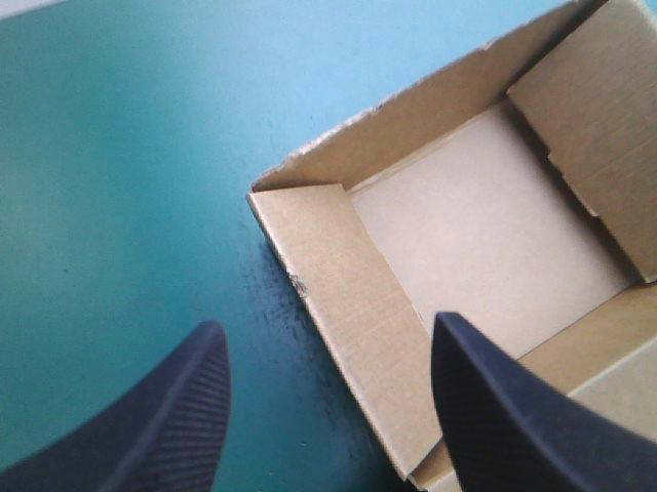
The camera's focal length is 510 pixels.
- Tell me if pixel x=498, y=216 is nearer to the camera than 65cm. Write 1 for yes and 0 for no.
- 1
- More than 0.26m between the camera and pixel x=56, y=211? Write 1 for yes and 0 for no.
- 1
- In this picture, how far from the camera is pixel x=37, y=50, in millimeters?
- 452mm.
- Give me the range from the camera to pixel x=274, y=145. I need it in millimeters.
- 426mm.
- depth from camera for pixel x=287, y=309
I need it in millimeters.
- 392mm.
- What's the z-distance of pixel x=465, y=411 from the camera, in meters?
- 0.096m.
